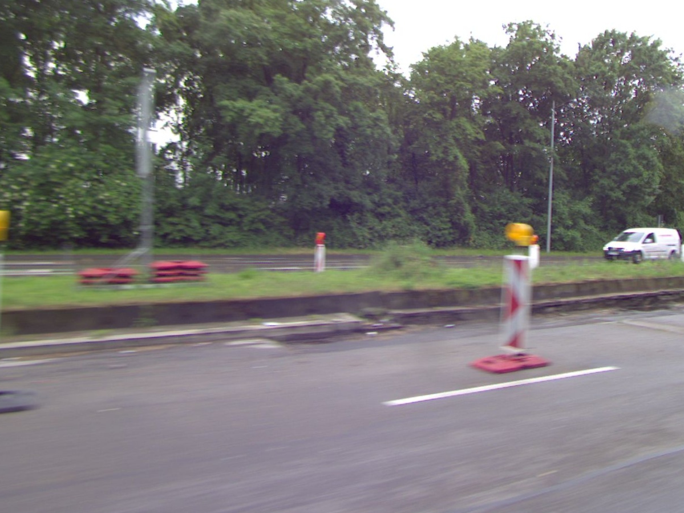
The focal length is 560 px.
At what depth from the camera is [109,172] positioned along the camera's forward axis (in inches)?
1046

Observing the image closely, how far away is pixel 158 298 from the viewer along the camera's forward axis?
8.28 m

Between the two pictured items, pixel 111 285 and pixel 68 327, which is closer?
pixel 68 327

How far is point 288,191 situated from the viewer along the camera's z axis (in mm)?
29819

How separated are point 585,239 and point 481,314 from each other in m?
31.2

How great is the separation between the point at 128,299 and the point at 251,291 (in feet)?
5.86

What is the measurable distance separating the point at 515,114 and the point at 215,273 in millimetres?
30205

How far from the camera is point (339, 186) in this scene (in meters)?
30.6

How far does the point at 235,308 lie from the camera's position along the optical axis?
8.82 metres

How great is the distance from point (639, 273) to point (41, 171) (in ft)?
77.2

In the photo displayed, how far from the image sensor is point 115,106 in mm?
26605

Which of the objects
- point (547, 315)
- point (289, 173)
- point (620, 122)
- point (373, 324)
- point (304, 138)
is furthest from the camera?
point (620, 122)

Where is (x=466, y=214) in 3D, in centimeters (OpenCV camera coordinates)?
(765, -248, 3399)

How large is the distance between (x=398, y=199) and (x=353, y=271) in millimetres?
22012

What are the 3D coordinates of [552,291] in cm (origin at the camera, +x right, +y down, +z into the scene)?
(458, 74, 1196)

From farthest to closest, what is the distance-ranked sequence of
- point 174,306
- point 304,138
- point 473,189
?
point 473,189 > point 304,138 > point 174,306

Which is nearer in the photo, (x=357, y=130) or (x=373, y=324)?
(x=373, y=324)

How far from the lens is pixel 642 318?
962 centimetres

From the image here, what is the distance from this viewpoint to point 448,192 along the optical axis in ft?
112

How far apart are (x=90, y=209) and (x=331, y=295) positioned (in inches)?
762

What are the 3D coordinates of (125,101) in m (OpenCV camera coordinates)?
(-10.54, -7.26, 27.99)

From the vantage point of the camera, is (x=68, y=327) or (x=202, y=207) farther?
(x=202, y=207)

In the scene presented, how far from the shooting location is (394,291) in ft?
33.2
